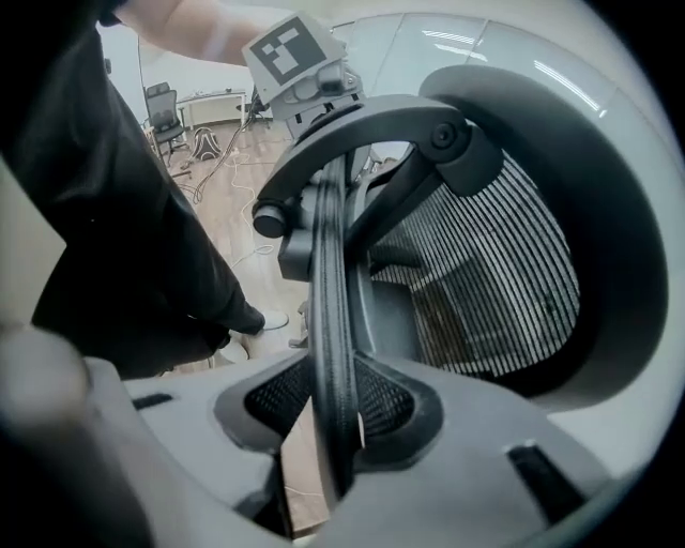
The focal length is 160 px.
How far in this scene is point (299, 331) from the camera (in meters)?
1.023
